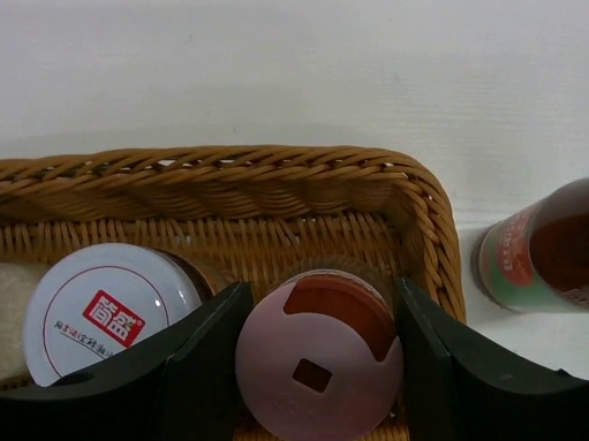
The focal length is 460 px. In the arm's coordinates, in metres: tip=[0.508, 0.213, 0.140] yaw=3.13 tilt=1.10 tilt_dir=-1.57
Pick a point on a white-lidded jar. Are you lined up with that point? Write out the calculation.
White-lidded jar: at (108, 312)
Spot straight below the gripper: (322, 290)
Error right in the picture ≈ -0.075 m
Error up in the picture ≈ -0.006 m
Picture right, in the arm's axes = (cos(yaw), sin(yaw)) = (cos(3.13), sin(3.13)) = (-1.000, 0.012)
Picture up, in the arm's axes = (-sin(yaw), cos(yaw)) = (-0.012, -1.000)
Move = error right × picture right + error up × picture up = -0.075 × (-1.000, 0.012) + (-0.006) × (-0.012, -1.000) = (0.075, 0.005) m
New position = tip + move = (0.508, 0.213) + (0.075, 0.005) = (0.583, 0.218) m
Distance to move = √(0.075² + 0.005²) = 0.075 m
Lined up (within 0.02 m)? 0.075 ≥ 0.02, so no
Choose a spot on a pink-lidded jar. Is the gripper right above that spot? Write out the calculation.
Pink-lidded jar: at (314, 372)
Spot straight below the gripper: (322, 290)
Error right in the picture ≈ -0.001 m
Error up in the picture ≈ -0.023 m
Picture right, in the arm's axes = (cos(yaw), sin(yaw)) = (cos(3.13), sin(3.13)) = (-1.000, 0.012)
Picture up, in the arm's axes = (-sin(yaw), cos(yaw)) = (-0.012, -1.000)
Move = error right × picture right + error up × picture up = -0.001 × (-1.000, 0.012) + (-0.023) × (-0.012, -1.000) = (0.001, 0.023) m
New position = tip + move = (0.508, 0.213) + (0.001, 0.023) = (0.509, 0.236) m
Distance to move = √(0.001² + 0.023²) = 0.023 m
Lined up (within 0.02 m)? 0.023 ≥ 0.02, so no
